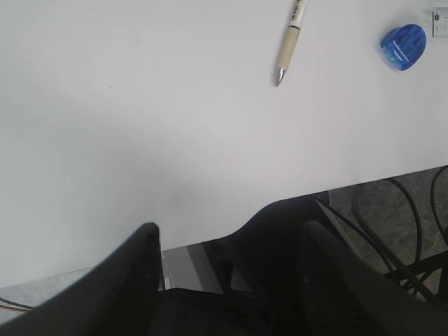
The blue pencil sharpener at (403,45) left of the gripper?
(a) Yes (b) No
b
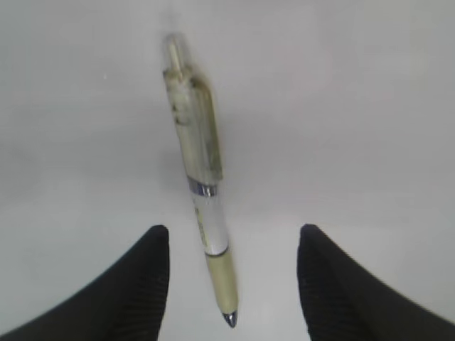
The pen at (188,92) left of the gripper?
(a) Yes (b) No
a
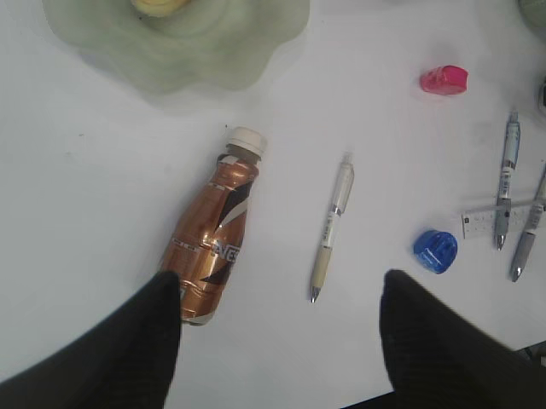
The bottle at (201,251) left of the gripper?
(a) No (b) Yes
b
